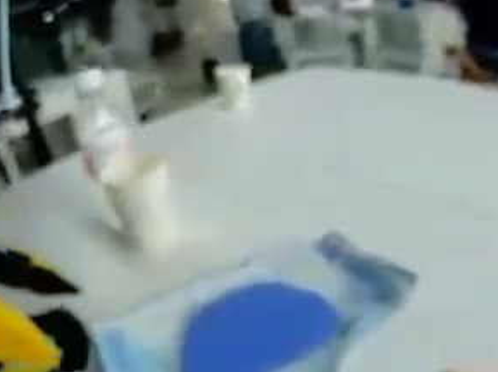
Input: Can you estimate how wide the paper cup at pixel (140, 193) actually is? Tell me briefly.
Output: To fit around the paper cup at pixel (140, 193), the fingers should spread 56 millimetres.
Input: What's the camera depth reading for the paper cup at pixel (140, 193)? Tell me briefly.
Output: Measured from the camera, the paper cup at pixel (140, 193) is 320 millimetres away.
